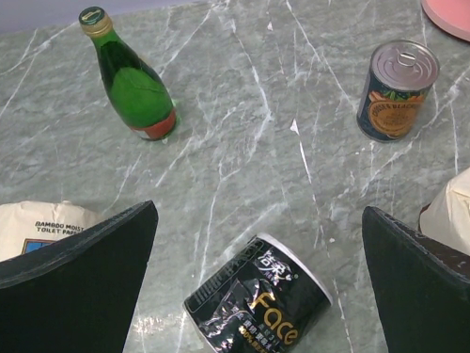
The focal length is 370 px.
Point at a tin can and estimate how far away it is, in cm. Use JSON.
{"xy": [403, 68], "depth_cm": 40.2}
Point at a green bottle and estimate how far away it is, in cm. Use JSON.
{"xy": [136, 92], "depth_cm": 42.3}
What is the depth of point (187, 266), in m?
0.421
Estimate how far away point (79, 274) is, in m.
0.092
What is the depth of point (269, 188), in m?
0.460
